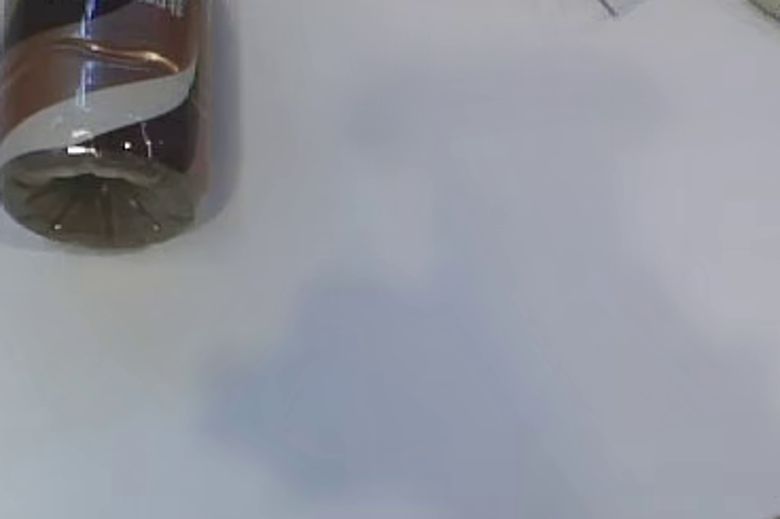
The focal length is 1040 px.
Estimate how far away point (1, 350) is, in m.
0.31
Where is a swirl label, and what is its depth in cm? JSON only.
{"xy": [98, 66], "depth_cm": 26.6}
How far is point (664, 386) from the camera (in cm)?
32.5
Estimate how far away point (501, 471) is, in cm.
31.3
